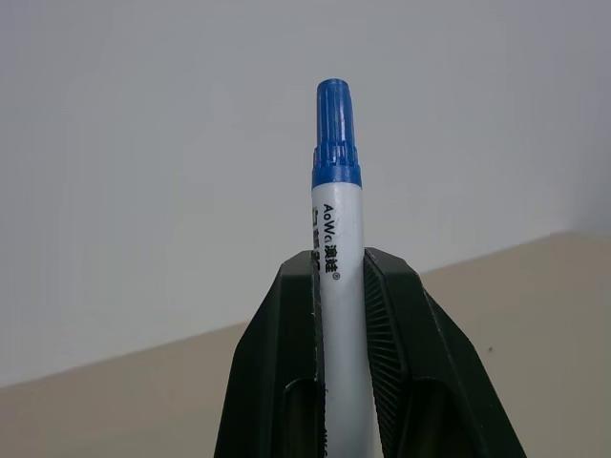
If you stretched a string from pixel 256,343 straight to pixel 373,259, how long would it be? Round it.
0.04 metres
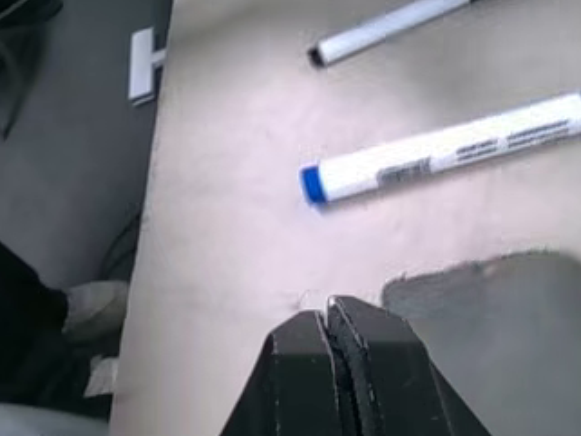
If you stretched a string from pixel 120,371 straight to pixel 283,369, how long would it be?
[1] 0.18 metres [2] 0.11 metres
1
